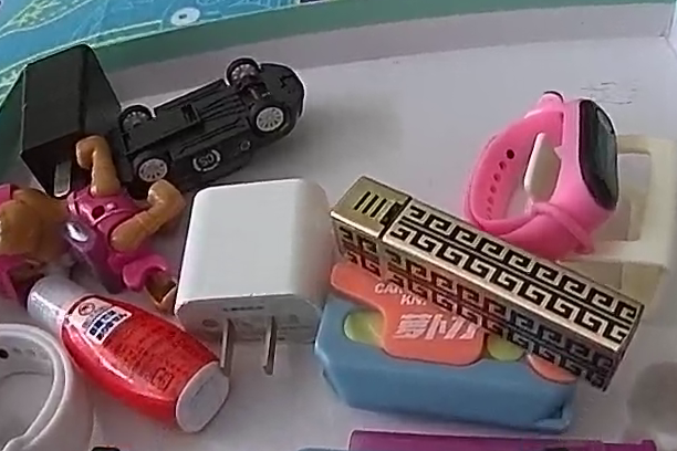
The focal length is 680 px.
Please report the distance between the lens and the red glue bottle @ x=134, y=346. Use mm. around 186 mm
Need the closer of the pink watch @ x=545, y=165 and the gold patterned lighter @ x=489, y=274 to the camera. the gold patterned lighter
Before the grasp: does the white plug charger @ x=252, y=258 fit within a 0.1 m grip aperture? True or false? true
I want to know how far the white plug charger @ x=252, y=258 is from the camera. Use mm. around 188 mm
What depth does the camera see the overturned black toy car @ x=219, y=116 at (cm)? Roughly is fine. around 23 cm
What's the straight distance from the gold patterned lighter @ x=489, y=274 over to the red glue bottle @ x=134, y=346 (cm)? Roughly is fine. around 10 cm
